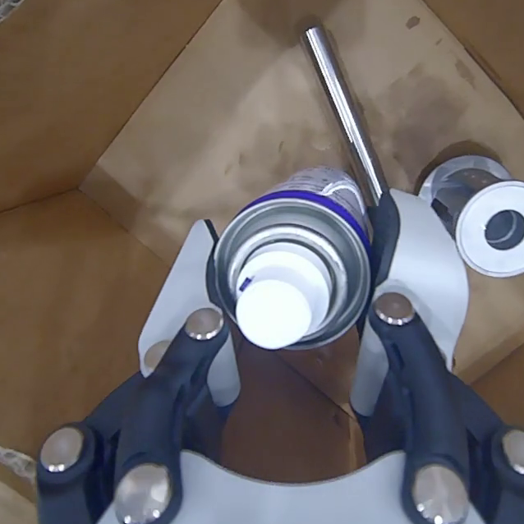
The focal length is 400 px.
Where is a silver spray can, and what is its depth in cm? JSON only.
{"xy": [271, 305], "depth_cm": 9.1}
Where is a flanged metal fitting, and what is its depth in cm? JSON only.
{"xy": [499, 225], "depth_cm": 18.8}
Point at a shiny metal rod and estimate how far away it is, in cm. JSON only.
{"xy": [342, 108], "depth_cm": 21.7}
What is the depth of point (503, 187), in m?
0.18
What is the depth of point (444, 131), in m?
0.23
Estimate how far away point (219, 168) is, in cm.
24.3
